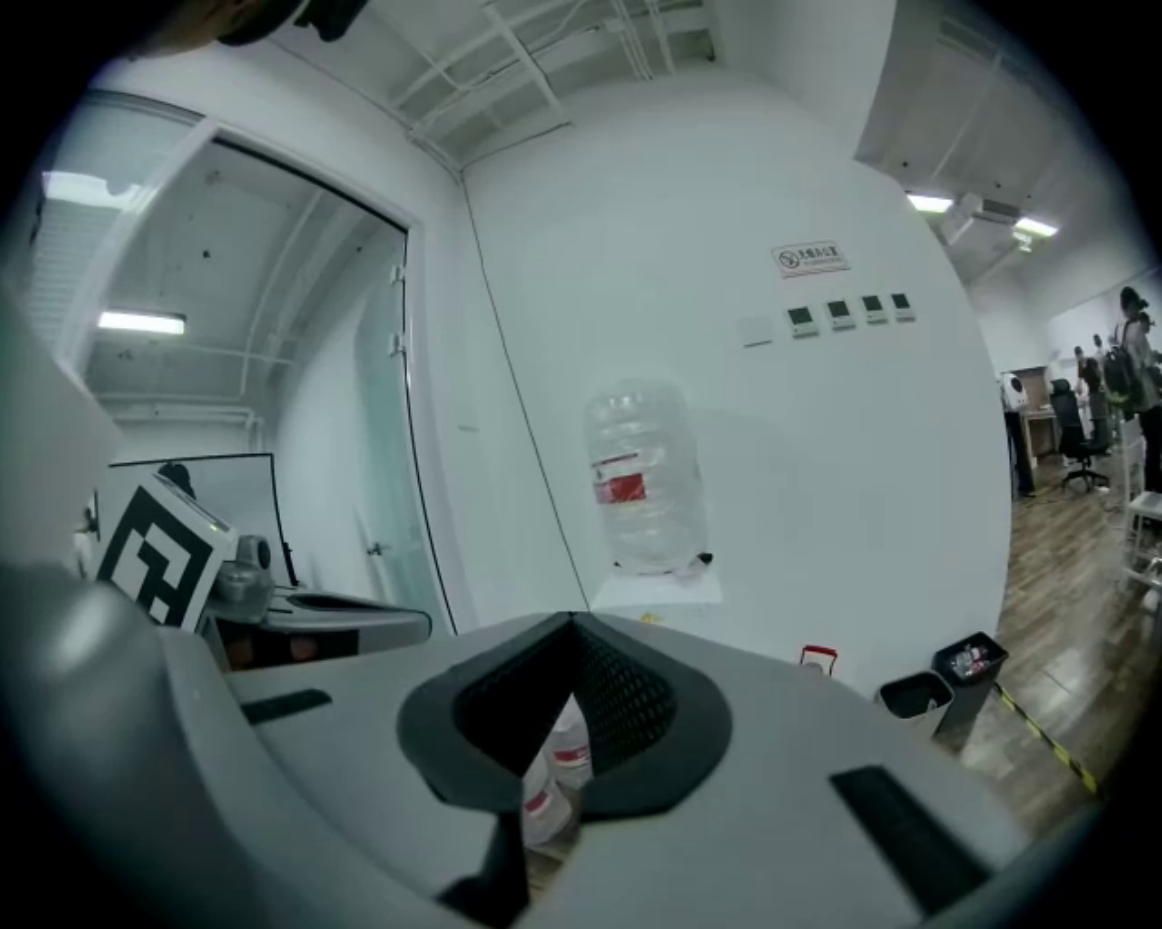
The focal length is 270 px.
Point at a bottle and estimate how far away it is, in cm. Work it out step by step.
Pixel: (647, 479)
Edges: (630, 381), (662, 574)
Apparent size = √((662 − 630)² + (574 − 381)²) = 196 px
Physical size ≈ 44.1 cm
Depth = focal length × physical size / apparent size = 270 × 44.1 / 196 = 60.8 cm
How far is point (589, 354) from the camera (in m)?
0.841
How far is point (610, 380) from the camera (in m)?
0.821
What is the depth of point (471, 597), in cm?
80.7
